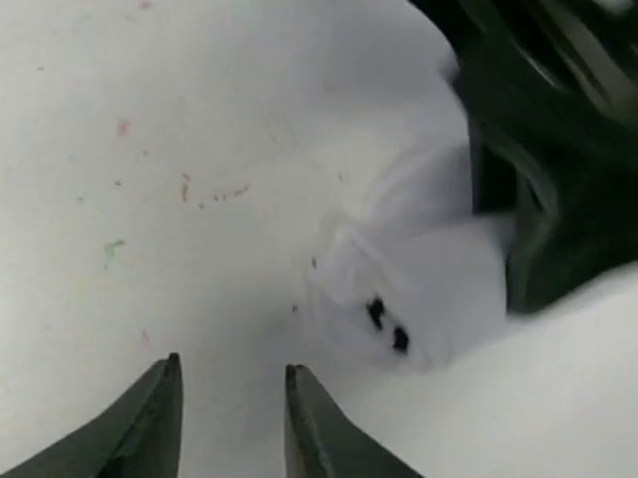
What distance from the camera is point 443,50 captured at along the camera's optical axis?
0.269 meters

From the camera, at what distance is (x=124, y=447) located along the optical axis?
3.59 inches

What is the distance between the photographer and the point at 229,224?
23.1cm

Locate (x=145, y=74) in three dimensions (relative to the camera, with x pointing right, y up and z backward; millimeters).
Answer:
(-57, 53, -227)

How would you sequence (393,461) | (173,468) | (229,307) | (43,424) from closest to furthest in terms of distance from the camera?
(393,461)
(173,468)
(43,424)
(229,307)

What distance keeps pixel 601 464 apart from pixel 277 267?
15.4 centimetres

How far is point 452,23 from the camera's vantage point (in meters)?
0.170

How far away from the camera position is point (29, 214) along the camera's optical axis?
0.208m

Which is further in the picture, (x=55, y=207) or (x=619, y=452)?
(x=619, y=452)

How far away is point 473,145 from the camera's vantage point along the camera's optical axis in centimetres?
21.5

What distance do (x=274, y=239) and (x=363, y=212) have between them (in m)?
0.035

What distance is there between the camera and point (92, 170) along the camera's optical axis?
0.711 feet

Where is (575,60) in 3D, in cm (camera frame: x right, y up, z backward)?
(4.5, 3.1, -12.9)

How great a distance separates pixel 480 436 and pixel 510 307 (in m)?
0.060

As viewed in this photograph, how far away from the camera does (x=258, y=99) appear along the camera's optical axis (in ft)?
0.788

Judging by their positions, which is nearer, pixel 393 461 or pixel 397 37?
pixel 393 461

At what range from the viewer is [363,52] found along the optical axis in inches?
10.11

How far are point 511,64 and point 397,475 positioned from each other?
81mm

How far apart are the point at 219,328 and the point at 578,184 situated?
0.392ft

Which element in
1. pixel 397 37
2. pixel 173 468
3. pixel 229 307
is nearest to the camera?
pixel 173 468

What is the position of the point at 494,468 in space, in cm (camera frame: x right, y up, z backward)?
(6.5, -8.6, -25.7)

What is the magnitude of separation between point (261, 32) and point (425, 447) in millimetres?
157
